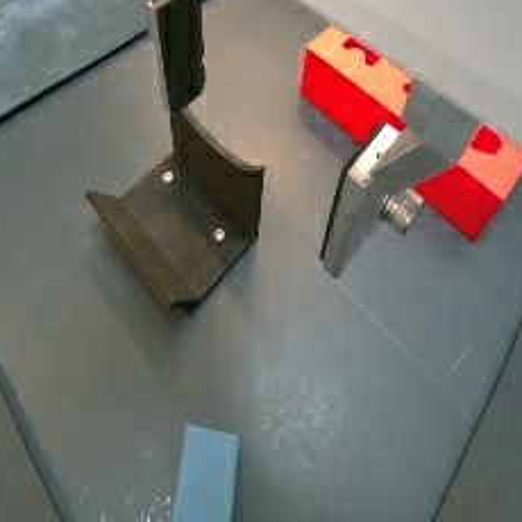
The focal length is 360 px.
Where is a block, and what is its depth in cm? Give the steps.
Location: (205, 489)
Opposite edges: (180, 473), (234, 479)
Size in pixels = √((234 - 180)² + (479 - 473)²) = 54 px
Real size ≈ 3.6 cm
Distance = focal length · real size / size in pixels = 360 · 3.6 / 54 = 24.0 cm
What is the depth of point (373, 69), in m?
0.383
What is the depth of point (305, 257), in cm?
33.4
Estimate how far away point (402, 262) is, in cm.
33.4
